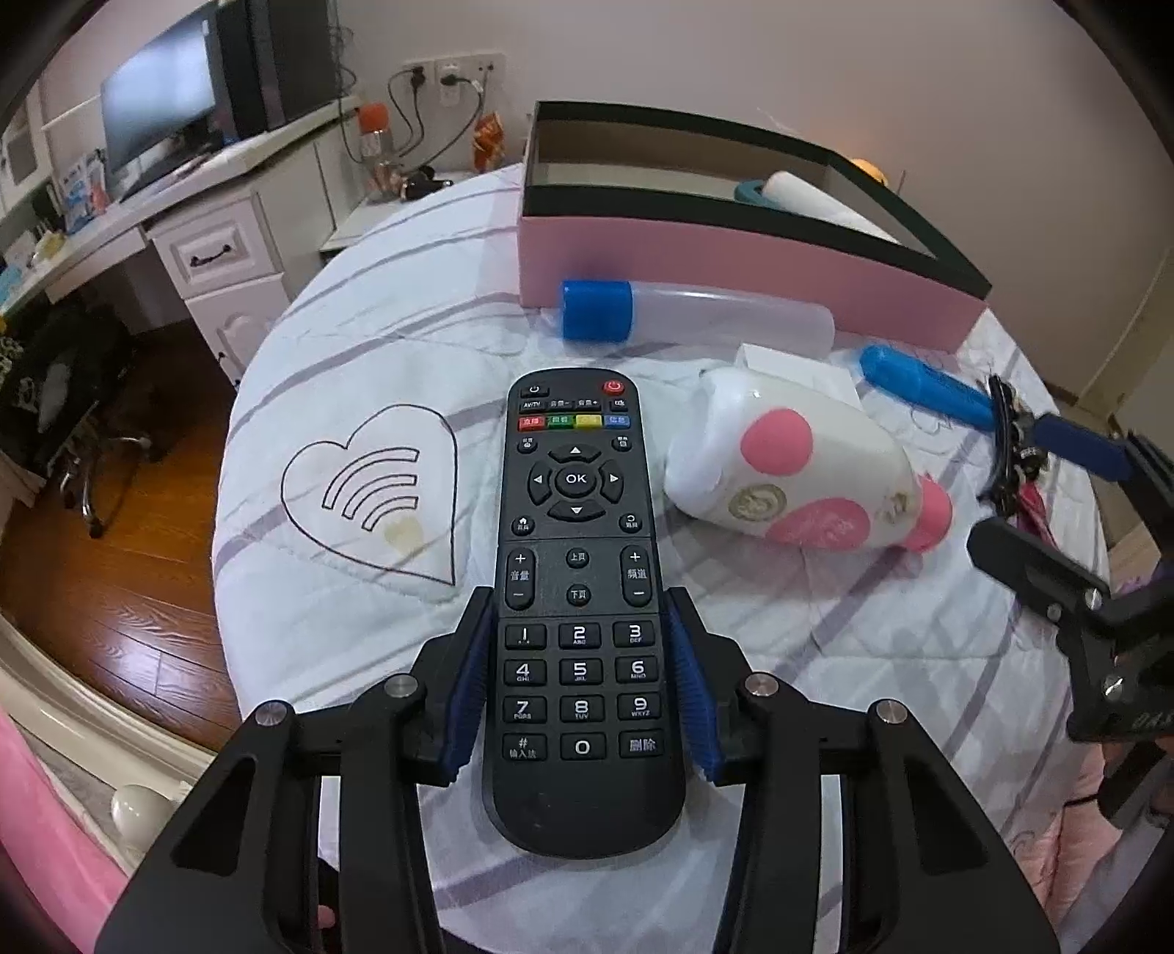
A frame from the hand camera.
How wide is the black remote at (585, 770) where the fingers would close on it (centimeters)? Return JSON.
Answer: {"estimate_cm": 3.9}
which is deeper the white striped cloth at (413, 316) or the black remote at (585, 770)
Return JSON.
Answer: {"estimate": "white striped cloth"}
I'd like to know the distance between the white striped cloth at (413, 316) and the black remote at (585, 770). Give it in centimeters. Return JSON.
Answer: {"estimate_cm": 18.2}
